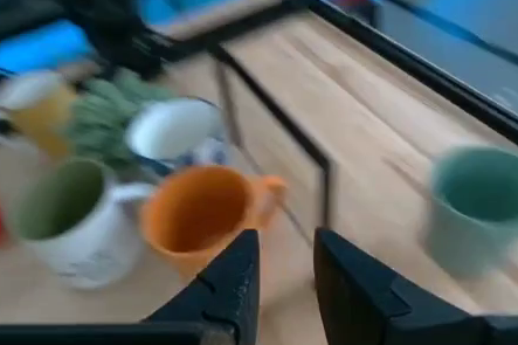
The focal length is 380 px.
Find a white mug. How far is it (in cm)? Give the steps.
Position in the image: (61, 219)
Endpoints: (43, 177), (138, 259)
Apparent span = sqrt((138 - 43)**2 + (259 - 177)**2) = 125 px
Physical span ~ 12.0 cm
Depth = focal length * physical span / apparent span = 380 * 12.0 / 125 = 36.5 cm
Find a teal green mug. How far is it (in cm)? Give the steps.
Position in the image: (490, 183)
Endpoints: (479, 274), (495, 149)
Apparent span = sqrt((495 - 479)**2 + (274 - 149)**2) = 126 px
Physical span ~ 11.4 cm
Depth = focal length * physical span / apparent span = 380 * 11.4 / 126 = 34.4 cm
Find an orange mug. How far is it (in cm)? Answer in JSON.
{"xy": [209, 202], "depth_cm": 33.2}
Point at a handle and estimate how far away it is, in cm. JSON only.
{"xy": [271, 185], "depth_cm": 31.2}
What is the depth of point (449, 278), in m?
0.361
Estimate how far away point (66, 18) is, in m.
0.900
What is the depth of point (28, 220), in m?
0.348
